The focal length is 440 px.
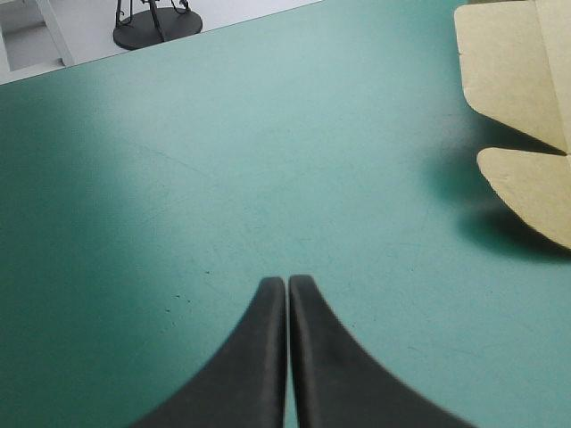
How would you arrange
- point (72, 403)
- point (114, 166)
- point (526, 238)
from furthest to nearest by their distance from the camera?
point (114, 166) > point (526, 238) > point (72, 403)

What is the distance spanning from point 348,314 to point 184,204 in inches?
7.39

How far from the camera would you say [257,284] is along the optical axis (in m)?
0.353

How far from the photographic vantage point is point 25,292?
0.364 meters

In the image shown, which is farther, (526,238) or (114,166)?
(114,166)

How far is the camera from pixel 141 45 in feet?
8.291

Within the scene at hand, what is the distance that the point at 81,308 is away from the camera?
35.0 centimetres

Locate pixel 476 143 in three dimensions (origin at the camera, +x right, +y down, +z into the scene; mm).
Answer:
(200, -50, 456)

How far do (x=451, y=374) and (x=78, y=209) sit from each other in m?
0.350

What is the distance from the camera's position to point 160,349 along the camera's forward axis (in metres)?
0.321

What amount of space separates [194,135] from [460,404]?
362 mm

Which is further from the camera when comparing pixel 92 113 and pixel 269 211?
pixel 92 113

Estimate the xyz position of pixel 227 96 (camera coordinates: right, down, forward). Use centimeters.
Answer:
(-6.8, -11.9, 55.0)

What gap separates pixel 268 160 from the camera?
459mm

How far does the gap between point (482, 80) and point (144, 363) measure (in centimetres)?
36.4

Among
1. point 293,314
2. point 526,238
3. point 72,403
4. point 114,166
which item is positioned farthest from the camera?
point 114,166

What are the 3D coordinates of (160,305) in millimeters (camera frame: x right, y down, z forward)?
(-95, 89, 347)

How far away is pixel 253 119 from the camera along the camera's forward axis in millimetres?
512

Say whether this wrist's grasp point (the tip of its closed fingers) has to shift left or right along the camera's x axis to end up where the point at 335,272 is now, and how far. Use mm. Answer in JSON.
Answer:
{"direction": "right", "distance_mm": 42}

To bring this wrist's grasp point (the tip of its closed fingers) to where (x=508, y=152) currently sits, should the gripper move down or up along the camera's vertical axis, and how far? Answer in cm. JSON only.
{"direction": "up", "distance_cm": 6.5}

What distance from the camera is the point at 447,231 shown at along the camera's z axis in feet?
1.240

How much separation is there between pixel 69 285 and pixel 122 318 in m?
0.062

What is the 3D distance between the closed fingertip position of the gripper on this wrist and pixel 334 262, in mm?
248

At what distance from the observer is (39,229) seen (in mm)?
412

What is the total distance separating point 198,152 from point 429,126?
25.2cm

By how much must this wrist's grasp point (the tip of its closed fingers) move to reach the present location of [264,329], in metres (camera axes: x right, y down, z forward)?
(-0.005, -0.004, -0.032)

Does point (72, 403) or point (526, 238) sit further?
point (526, 238)
